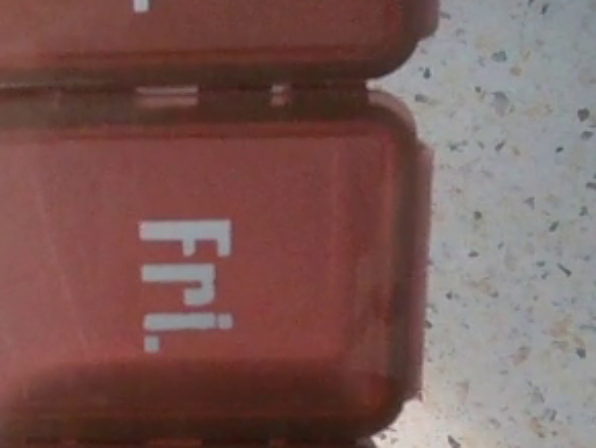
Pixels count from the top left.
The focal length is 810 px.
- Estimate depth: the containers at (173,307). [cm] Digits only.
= 6.2
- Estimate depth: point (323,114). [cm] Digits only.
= 6.2
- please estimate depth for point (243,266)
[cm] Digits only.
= 6.3
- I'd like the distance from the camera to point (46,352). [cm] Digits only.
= 6.2
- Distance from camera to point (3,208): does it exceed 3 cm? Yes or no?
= Yes
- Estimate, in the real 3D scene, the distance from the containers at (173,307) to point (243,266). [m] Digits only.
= 0.006
